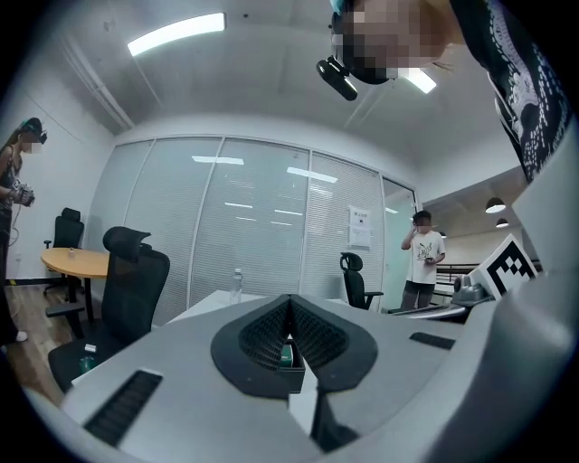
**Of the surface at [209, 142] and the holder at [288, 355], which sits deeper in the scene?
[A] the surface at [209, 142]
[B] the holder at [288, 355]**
A

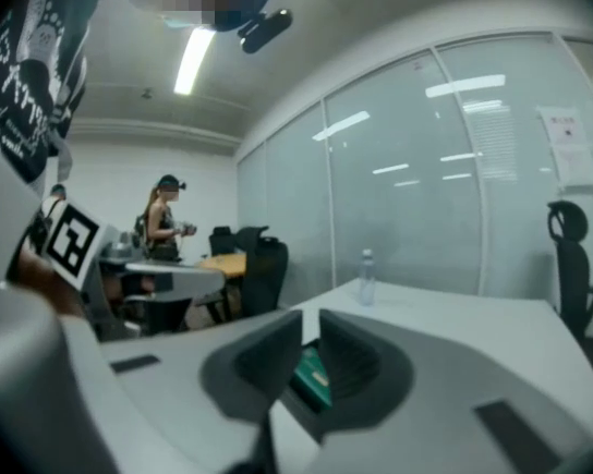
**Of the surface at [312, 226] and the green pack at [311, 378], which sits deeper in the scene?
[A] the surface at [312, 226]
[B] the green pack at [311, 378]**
A

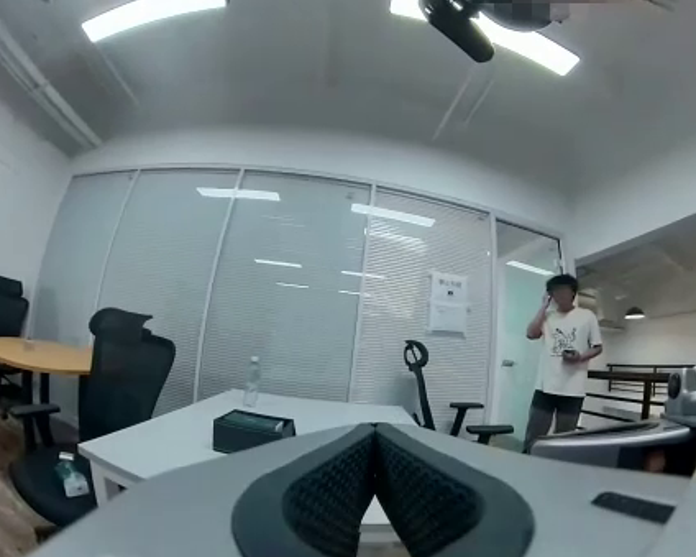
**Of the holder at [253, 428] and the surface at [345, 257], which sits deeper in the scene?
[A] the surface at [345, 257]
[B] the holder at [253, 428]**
A

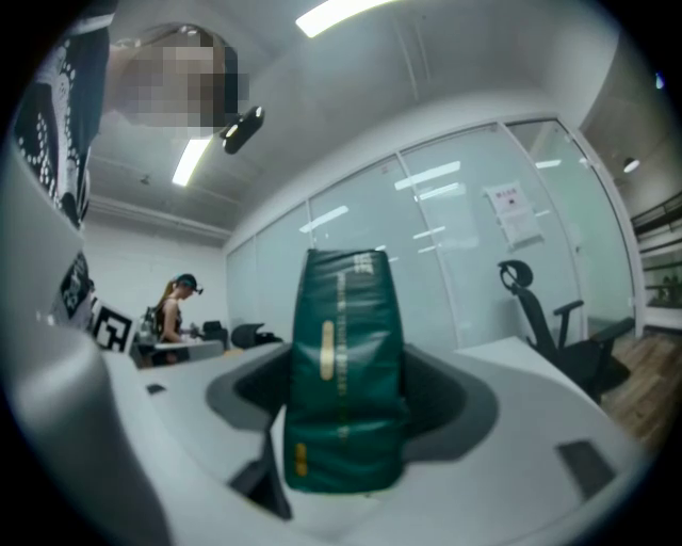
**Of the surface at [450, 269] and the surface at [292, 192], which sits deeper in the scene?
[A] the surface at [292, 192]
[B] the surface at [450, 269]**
A

